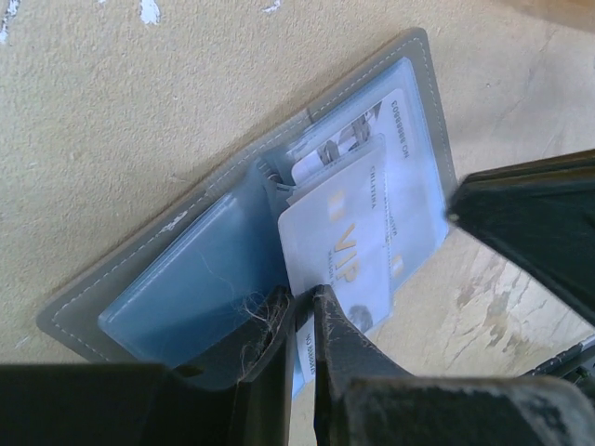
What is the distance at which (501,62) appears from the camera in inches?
7.31

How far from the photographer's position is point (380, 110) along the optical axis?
0.15 m

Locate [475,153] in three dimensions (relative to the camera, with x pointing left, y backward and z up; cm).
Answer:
(-9.1, -19.7, 3.5)

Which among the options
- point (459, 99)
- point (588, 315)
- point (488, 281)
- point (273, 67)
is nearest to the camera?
point (588, 315)

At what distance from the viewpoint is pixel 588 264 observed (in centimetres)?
10.4

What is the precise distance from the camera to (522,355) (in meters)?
0.32

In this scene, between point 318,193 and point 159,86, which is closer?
point 159,86

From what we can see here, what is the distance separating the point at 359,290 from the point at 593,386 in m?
0.33

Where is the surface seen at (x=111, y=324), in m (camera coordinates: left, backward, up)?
(0.058, -0.129, -0.032)

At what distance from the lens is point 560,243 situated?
105mm

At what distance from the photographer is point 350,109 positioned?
14.6 centimetres

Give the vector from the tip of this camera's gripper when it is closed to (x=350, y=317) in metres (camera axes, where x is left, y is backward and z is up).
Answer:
(-0.020, -0.022, -0.014)

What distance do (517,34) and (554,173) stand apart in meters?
0.12

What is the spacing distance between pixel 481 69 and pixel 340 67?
0.08 metres

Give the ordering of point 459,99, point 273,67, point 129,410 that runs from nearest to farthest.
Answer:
point 129,410 < point 273,67 < point 459,99

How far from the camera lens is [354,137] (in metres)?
0.15

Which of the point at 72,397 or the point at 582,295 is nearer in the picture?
the point at 72,397

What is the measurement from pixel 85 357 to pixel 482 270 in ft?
0.70

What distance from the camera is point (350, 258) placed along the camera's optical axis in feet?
0.52

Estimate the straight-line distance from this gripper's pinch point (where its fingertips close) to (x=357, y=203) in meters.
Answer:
0.04

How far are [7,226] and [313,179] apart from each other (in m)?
0.09

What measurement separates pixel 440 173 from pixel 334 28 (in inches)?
3.35

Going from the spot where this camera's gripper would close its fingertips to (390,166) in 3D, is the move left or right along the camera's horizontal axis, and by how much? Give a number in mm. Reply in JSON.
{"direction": "right", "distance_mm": 36}

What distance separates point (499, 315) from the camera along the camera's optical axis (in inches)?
10.65

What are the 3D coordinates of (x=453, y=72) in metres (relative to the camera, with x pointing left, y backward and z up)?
(-0.069, -0.171, 0.067)

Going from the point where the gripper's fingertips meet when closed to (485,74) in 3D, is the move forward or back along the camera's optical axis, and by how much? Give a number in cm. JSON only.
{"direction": "forward", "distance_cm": 3.4}

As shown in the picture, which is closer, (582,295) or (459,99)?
(582,295)
